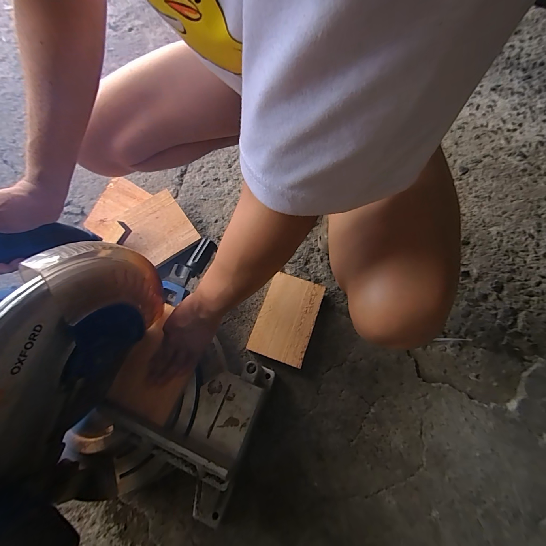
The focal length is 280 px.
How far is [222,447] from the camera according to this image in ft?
1.46

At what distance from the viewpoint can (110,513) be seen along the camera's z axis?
0.50 m

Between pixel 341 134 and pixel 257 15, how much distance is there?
6.2 centimetres

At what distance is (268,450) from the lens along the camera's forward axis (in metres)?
0.52

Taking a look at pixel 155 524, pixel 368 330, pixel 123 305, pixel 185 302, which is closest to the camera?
pixel 368 330

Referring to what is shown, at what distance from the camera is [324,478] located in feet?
1.62

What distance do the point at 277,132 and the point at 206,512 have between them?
0.57 meters

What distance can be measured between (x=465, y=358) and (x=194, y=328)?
522mm

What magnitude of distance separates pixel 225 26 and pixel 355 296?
227 millimetres

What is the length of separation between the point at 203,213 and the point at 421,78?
622 mm

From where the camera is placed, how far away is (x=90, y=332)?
0.34 meters

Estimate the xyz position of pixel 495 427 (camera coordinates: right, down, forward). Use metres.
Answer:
(0.401, 0.278, 0.509)

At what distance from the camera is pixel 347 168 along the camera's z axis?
158 mm

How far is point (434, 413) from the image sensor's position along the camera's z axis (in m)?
0.52

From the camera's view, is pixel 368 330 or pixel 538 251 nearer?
pixel 368 330

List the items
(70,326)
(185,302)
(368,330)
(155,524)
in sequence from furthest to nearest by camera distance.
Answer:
(155,524) → (185,302) → (70,326) → (368,330)

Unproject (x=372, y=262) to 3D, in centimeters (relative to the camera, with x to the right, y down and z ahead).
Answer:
(8.9, -0.9, 25.2)

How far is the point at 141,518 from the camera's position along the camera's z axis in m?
0.49

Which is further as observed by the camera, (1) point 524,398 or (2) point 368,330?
(1) point 524,398

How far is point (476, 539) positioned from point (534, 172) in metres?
0.78

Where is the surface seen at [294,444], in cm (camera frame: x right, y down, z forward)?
(3.9, 31.1, 51.6)

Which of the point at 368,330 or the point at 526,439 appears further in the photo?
the point at 526,439

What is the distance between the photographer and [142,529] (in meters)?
0.49
